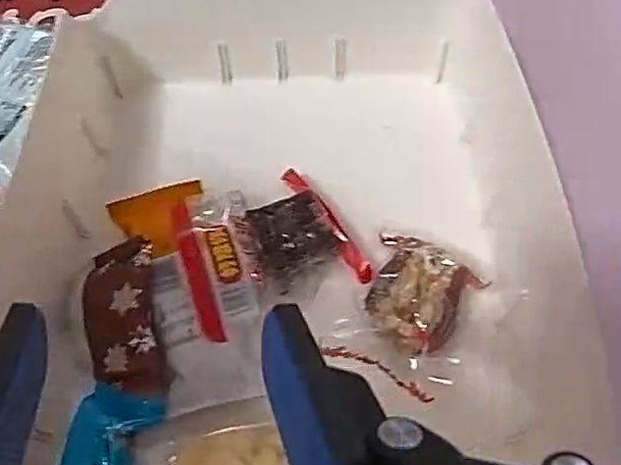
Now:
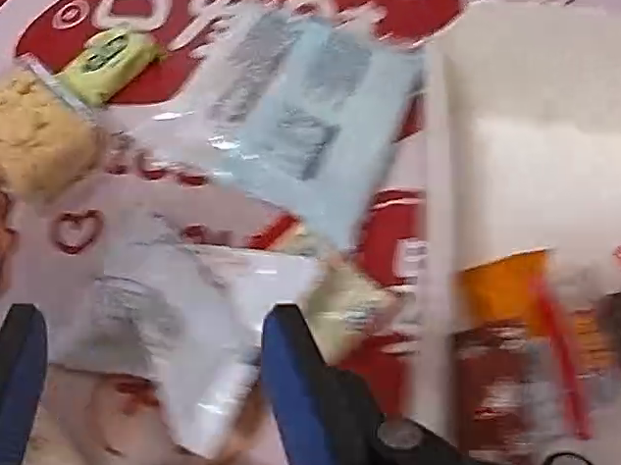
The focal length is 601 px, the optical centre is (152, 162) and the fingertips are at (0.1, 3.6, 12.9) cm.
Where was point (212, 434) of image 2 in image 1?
out of view
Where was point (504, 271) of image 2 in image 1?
[150, 201]
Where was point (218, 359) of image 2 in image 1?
out of view
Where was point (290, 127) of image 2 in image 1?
out of view
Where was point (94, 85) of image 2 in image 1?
out of view
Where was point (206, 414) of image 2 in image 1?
out of view
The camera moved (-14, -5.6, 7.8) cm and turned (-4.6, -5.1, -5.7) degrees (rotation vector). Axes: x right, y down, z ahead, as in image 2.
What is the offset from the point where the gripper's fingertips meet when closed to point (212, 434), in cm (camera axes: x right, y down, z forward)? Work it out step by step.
In image 1: out of view, so can't triangulate
Estimated depth ≈ 22.0 cm
Right of the camera ≈ 2.4 cm
Down from the camera ≈ 10.8 cm
Offset = (right, down, depth) − fingertips = (2.4, 10.8, 22.0) − (0.1, 3.6, 12.9) = (2.3, 7.2, 9.1) cm
Between the fingers? no
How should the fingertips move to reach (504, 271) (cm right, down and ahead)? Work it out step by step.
In image 1: (150, 201)
Lens distortion: too large to triangulate
Estimated depth ≈ 24.6 cm
Right of the camera ≈ 16.7 cm
Down from the camera ≈ 5.1 cm
Offset = (right, down, depth) − fingertips = (16.7, 5.1, 24.6) − (0.1, 3.6, 12.9) = (16.6, 1.5, 11.7) cm
Between the fingers? no
